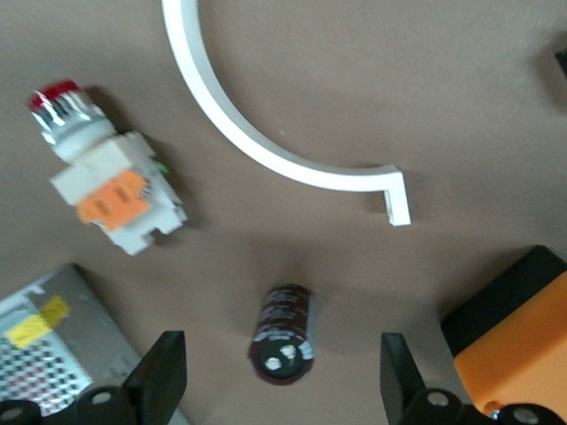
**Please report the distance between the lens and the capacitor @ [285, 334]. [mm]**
Looks like 194 mm.

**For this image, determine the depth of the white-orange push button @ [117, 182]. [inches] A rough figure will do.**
The camera is 8 in from the white-orange push button @ [117, 182].

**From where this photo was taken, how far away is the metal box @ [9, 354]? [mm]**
Approximately 220 mm.

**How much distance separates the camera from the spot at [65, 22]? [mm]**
Maybe 207 mm.

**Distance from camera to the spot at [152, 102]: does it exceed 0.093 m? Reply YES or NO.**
YES.

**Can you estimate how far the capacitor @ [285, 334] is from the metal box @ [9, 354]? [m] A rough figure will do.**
I get 0.13 m.

